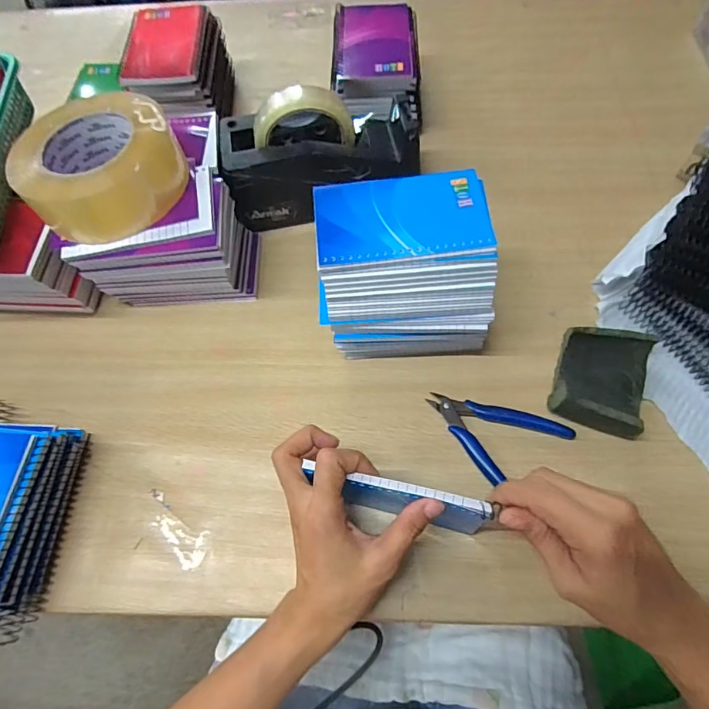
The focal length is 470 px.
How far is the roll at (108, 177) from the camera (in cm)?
40.0
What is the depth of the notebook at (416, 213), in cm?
35.8
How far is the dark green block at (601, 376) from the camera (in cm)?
40.1
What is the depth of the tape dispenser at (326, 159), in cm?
47.8
